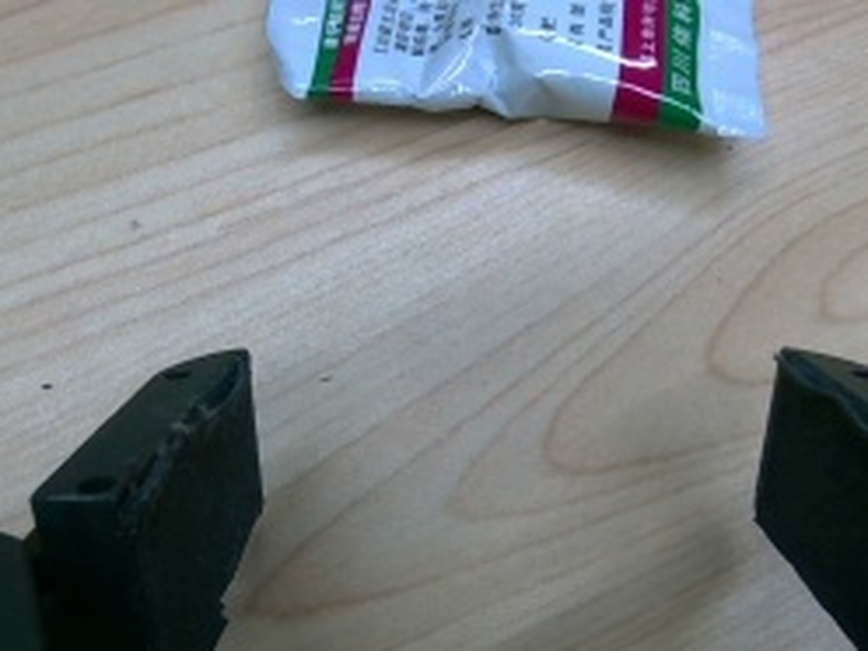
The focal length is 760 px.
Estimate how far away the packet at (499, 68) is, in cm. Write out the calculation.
Actual size ≈ 7.8 cm
Edge pixels: (278, 68), (757, 68)
Size in pixels = 757 - 278 = 479 px
Depth = focal length * actual size / size in pixels = 760 * 7.8 / 479 = 12.4 cm
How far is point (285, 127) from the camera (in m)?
0.127
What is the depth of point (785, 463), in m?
0.090
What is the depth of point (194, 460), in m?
0.073
